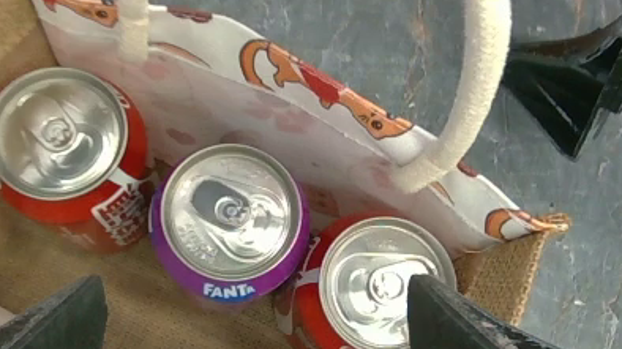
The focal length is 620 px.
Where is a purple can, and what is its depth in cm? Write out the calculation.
Position in the image: (229, 213)
Endpoints: (175, 168), (284, 278)
Size in the image = √((284 − 175)² + (278 − 168)²) = 155 px
True size ≈ 5.9 cm
Distance from the camera = focal length × true size / size in the image = 620 × 5.9 / 155 = 23.6 cm
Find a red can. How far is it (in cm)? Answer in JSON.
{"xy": [65, 135], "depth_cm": 23.6}
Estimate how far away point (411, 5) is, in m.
0.392
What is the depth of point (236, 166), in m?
0.240
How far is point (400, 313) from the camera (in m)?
0.229
